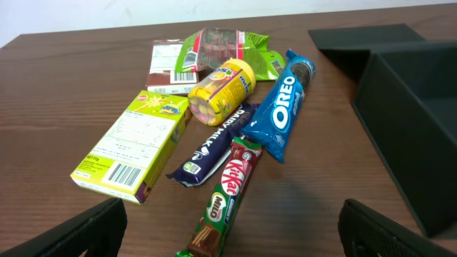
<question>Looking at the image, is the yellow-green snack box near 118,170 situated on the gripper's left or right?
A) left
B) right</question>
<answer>A) left</answer>
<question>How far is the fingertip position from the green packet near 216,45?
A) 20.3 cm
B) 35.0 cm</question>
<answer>B) 35.0 cm</answer>
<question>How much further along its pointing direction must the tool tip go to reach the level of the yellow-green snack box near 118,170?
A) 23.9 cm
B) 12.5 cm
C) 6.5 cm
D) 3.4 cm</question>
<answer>B) 12.5 cm</answer>
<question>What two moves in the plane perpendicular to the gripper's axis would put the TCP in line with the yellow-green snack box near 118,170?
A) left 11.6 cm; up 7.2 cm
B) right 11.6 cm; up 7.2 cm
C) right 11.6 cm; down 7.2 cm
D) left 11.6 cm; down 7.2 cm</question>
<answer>D) left 11.6 cm; down 7.2 cm</answer>
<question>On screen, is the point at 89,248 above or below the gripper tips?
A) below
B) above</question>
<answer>A) below</answer>
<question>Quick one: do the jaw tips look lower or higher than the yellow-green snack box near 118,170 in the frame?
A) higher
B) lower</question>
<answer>B) lower</answer>
